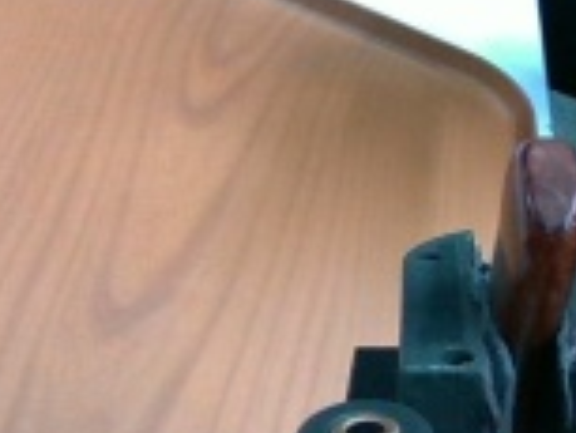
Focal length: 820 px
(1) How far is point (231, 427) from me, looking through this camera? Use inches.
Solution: I'd estimate 8.9 in.
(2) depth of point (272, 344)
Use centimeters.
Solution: I'd say 24.9 cm.
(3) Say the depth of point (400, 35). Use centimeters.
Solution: Somewhere near 39.4 cm.
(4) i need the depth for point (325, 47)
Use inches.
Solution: 14.8 in or so.
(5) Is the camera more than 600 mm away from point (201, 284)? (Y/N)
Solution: N
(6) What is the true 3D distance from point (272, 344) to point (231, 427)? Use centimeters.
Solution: Somewhere around 3.3 cm.
